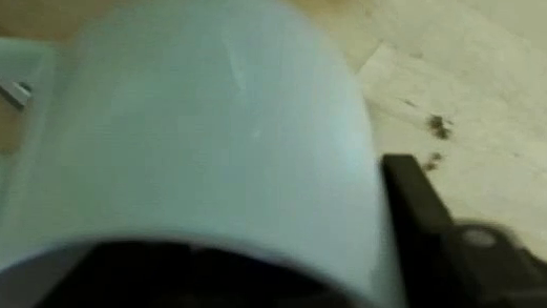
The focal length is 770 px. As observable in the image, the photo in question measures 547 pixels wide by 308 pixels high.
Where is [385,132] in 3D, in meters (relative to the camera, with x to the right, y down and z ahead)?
(0.040, -0.008, 0.284)

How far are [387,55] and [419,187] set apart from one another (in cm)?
11.7

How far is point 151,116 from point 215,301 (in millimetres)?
33

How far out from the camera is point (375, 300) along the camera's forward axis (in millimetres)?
104

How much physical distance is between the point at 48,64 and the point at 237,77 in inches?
1.52

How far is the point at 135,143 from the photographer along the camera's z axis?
12.1 centimetres

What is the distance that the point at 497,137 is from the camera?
281 millimetres

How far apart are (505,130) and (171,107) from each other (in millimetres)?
180

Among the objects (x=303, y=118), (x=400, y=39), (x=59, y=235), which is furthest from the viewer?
(x=400, y=39)

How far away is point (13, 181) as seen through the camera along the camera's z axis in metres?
0.123

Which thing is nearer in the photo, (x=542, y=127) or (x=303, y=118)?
(x=303, y=118)

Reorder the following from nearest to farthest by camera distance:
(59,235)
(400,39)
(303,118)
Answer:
(59,235) < (303,118) < (400,39)

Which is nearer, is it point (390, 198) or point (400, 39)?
point (390, 198)

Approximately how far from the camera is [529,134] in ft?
0.913

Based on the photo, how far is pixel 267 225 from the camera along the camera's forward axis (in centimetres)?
11.5

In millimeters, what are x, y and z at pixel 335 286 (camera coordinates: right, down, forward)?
(9, 19, 112)

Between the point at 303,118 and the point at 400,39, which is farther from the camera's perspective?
the point at 400,39

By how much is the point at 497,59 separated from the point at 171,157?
169mm

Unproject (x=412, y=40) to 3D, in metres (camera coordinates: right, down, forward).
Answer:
(0.045, -0.038, 0.257)

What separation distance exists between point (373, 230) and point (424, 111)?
6.05 inches

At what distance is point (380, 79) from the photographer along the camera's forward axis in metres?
0.268

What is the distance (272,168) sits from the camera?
4.86 inches

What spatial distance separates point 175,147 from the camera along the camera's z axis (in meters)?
0.121
